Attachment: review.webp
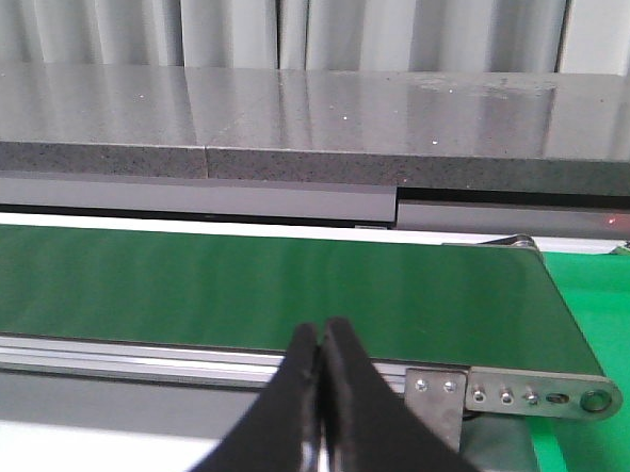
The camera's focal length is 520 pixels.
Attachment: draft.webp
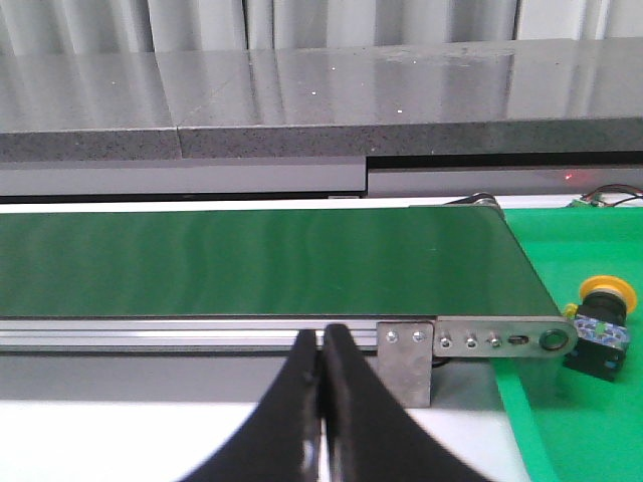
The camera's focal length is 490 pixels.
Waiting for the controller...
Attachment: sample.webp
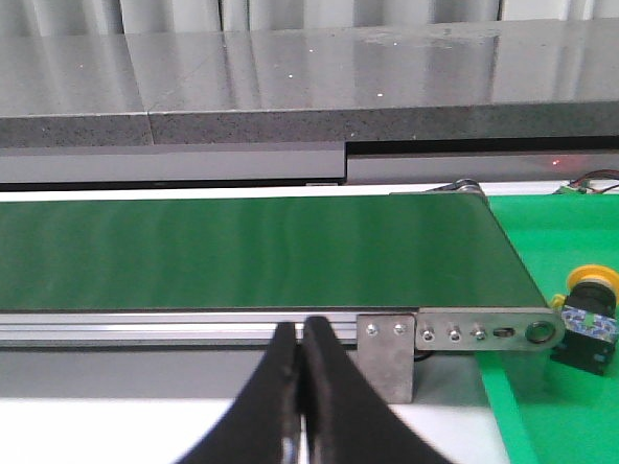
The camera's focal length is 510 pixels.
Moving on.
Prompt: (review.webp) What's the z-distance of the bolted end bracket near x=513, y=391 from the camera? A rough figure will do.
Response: 12 inches

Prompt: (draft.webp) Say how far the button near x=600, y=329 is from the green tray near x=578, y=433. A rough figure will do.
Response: 3 inches

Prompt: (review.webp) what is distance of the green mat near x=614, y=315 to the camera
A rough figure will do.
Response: 18 inches

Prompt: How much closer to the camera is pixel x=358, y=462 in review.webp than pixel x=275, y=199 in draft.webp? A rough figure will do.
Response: 22 inches

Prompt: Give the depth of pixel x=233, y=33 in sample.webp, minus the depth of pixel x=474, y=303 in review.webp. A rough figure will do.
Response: 29 inches

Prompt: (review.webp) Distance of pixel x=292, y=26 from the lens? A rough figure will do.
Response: 45 inches

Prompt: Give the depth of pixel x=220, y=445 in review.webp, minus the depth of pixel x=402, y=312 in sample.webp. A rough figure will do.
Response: -9 inches

